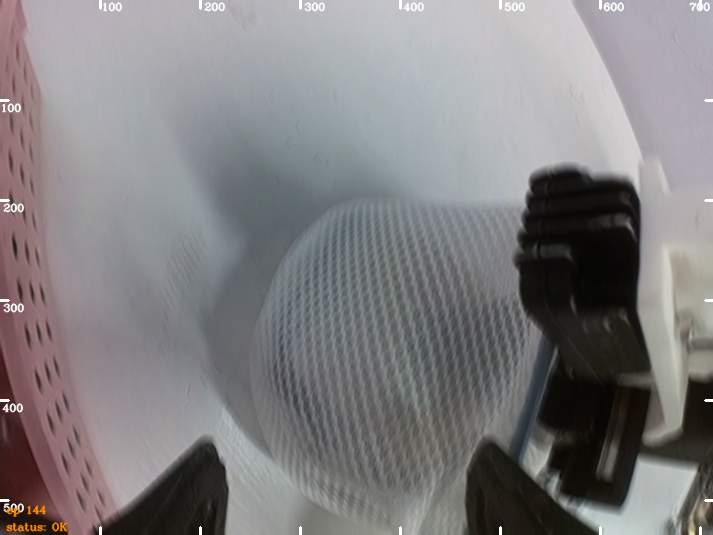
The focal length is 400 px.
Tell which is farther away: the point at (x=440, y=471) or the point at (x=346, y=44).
point at (x=346, y=44)

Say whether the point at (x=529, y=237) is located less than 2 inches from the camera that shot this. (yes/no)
no

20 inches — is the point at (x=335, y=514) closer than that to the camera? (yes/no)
yes

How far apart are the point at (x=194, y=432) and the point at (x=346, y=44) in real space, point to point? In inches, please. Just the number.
9.4

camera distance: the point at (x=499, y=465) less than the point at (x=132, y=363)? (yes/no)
yes

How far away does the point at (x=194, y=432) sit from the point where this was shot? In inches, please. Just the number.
6.7

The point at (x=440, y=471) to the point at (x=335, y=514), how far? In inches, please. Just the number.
5.0

